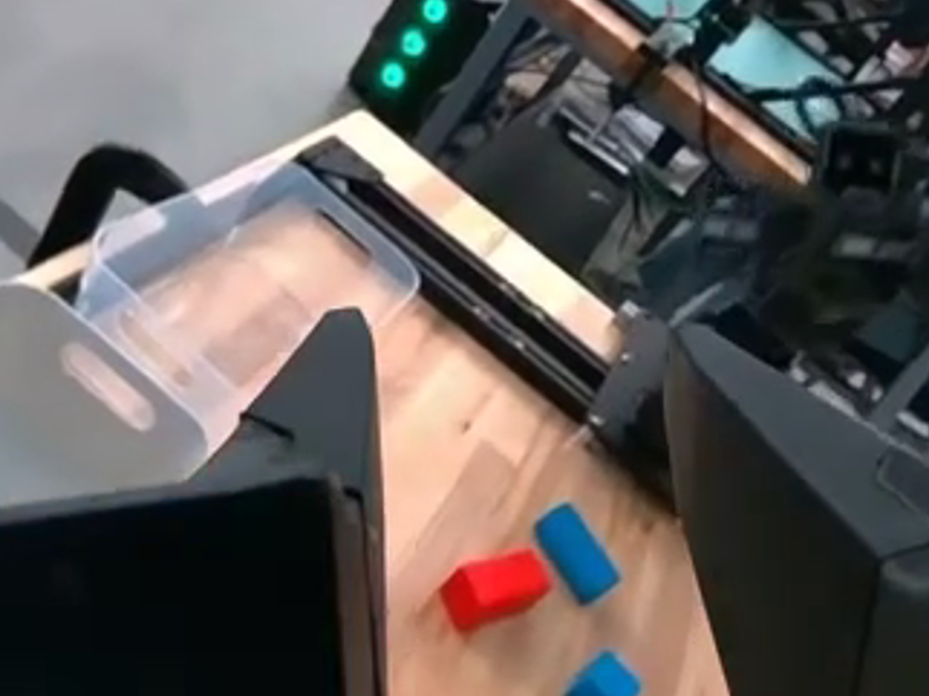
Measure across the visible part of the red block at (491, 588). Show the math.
True size ≈ 6.6 cm
Edges: (444, 605), (545, 570)
Size in the image = √((545 − 444)² + (605 − 570)²) = 107 px
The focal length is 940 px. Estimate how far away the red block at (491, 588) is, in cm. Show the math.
Distance = focal length × true size ÷ size in the image = 940 × 6.6 ÷ 107 = 58.0 cm
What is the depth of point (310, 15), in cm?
305.3
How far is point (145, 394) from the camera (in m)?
0.464
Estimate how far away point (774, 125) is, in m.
1.784
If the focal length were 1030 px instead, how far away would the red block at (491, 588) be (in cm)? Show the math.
Distance = focal length × true size ÷ size in the image = 1030 × 6.6 ÷ 107 = 63.5 cm
